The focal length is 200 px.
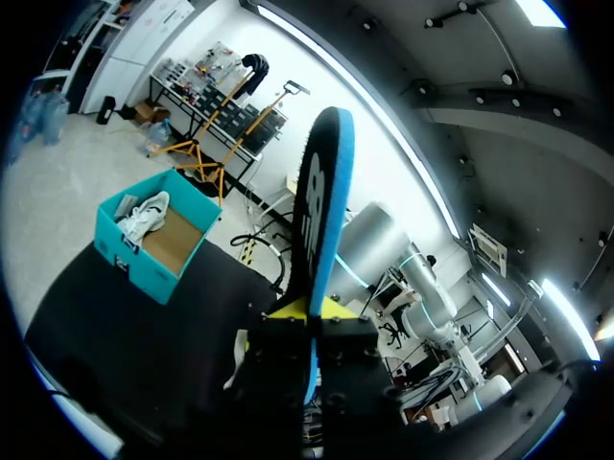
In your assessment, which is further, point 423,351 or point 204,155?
point 423,351

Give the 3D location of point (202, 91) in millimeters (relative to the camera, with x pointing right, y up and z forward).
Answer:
(-1594, 1977, 2163)

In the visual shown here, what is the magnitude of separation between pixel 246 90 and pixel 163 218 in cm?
233.8

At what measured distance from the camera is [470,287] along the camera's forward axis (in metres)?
5.17

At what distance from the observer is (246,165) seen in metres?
3.11

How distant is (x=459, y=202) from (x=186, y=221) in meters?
4.92

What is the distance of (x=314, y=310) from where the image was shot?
0.304 feet

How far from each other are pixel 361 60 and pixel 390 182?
2.33 m

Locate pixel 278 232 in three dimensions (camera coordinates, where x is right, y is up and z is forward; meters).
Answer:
(-0.536, -0.107, 3.300)

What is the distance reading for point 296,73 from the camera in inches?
100.94

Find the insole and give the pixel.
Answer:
(321,201)

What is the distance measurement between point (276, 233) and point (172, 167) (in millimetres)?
1919

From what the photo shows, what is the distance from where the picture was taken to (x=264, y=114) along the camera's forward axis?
2.14 metres

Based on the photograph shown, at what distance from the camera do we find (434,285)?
55.4cm

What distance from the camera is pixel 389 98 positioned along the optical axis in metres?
2.65

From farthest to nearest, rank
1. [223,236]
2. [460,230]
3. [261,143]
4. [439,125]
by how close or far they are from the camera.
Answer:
[460,230]
[439,125]
[261,143]
[223,236]

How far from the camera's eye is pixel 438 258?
4594 mm

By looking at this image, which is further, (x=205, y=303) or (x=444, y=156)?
(x=444, y=156)
